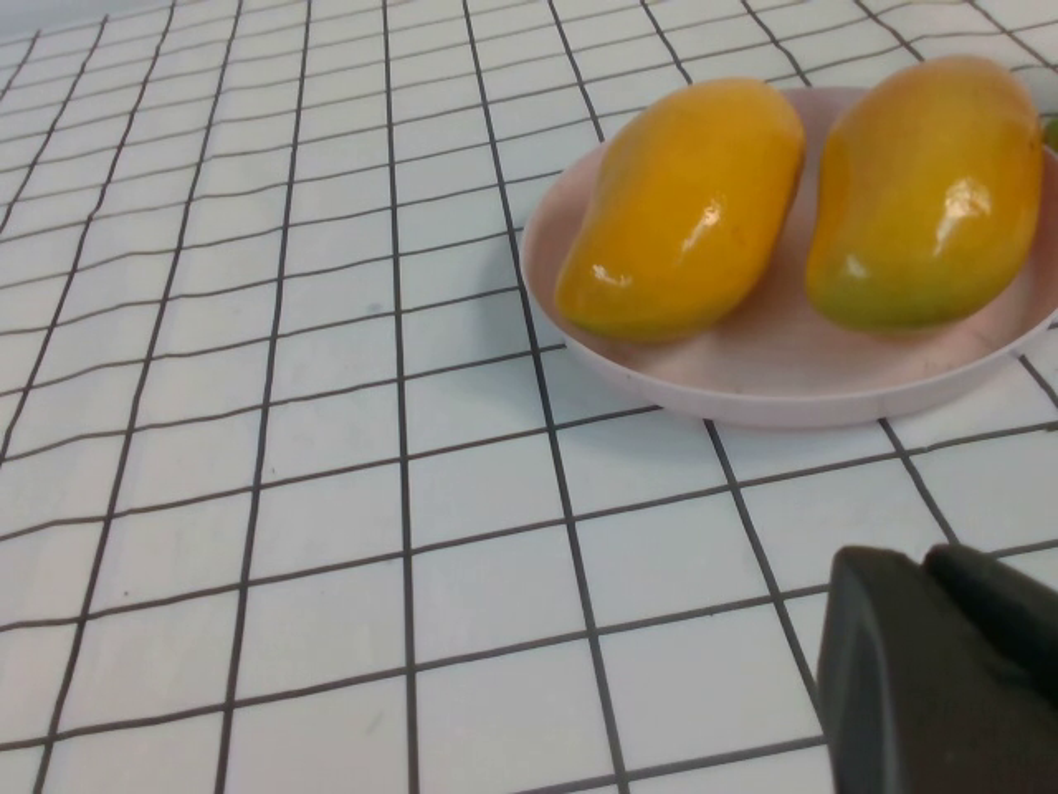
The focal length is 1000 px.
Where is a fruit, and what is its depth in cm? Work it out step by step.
Pixel: (696, 182)
Edge pixels: (598, 177), (773, 242)
Size in the image = sqrt((773 - 598)**2 + (242 - 177)**2) = 187 px
Physical size ~ 6.0 cm
Distance from the camera = focal length * physical size / size in the image = 1000 * 6.0 / 187 = 32.1 cm
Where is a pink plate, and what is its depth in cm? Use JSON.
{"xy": [777, 364], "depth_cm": 31.6}
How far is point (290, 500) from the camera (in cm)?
31.2
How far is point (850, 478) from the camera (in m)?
0.279
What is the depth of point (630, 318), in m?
0.307
